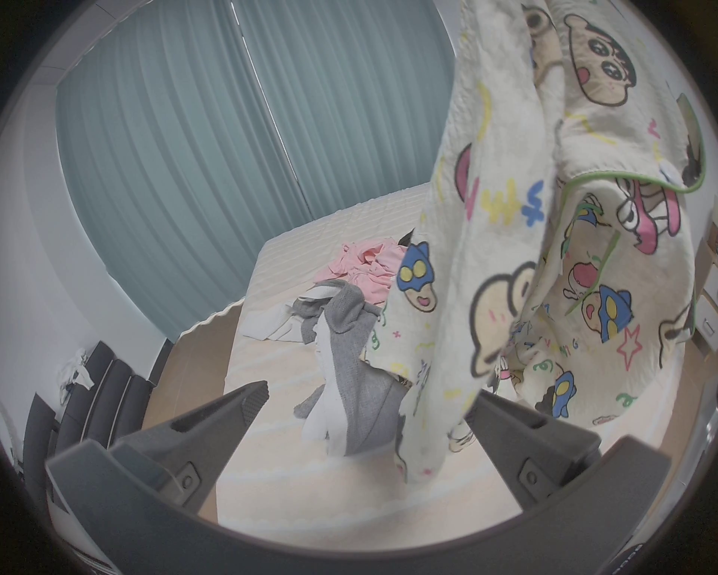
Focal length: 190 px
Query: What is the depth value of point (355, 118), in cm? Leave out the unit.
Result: 108.4
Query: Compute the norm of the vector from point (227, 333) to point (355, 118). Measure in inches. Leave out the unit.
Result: 70.3
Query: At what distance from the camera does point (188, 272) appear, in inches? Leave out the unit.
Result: 47.1
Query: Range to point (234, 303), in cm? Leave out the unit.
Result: 148.5
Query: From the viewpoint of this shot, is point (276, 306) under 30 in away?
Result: yes
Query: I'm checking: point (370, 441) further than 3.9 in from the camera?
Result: yes
